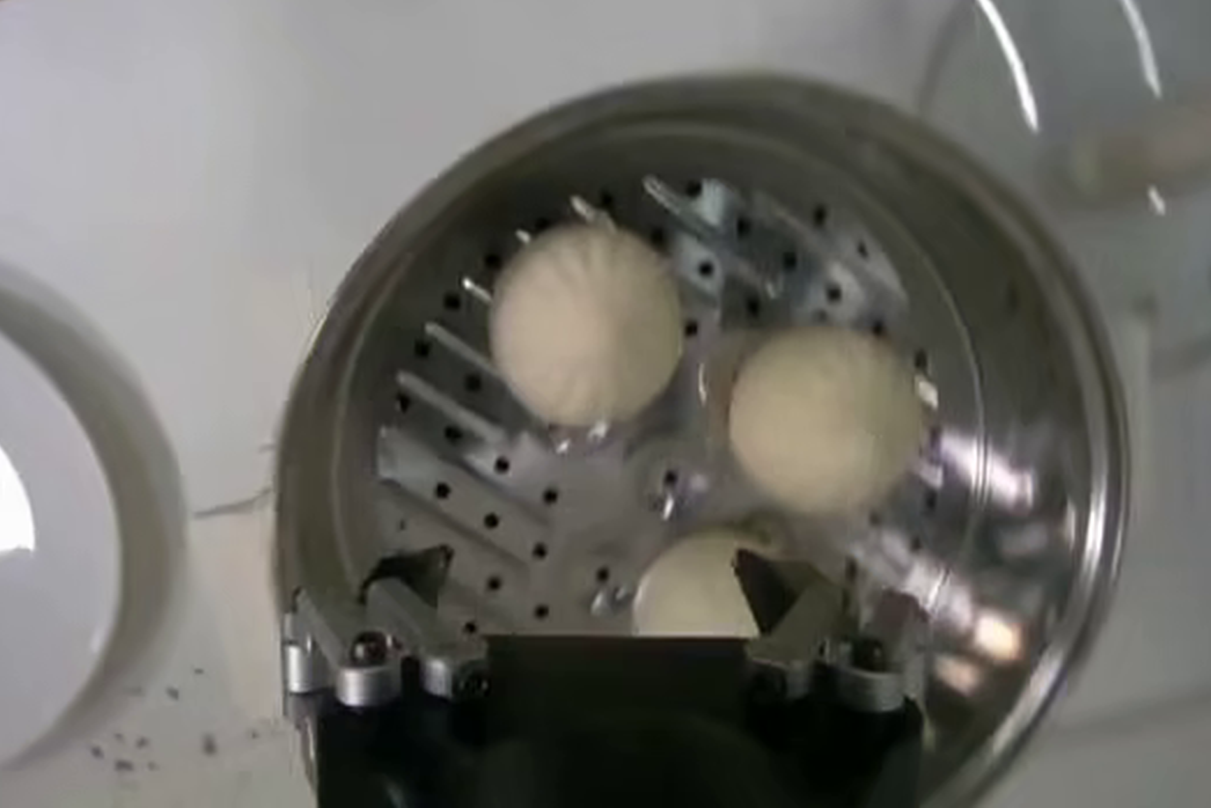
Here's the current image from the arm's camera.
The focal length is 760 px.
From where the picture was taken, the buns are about 270 mm away.
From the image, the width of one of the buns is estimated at 77 mm.
